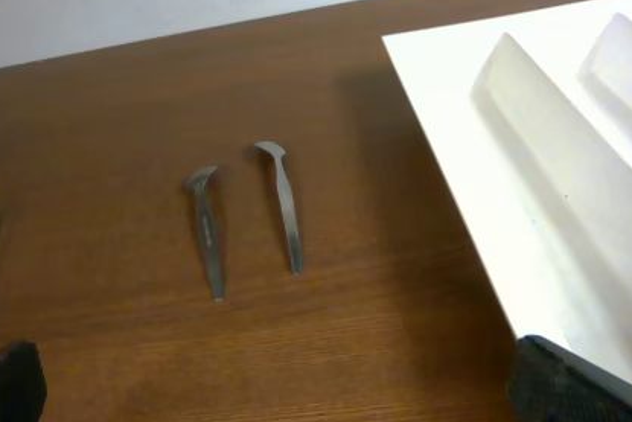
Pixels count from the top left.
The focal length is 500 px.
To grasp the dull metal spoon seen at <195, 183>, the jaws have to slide left.
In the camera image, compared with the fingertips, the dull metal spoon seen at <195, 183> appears higher.
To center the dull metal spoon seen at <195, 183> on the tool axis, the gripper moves 2.5 inches left and 3.4 inches down.
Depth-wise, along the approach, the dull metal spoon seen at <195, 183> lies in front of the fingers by 10.4 inches.
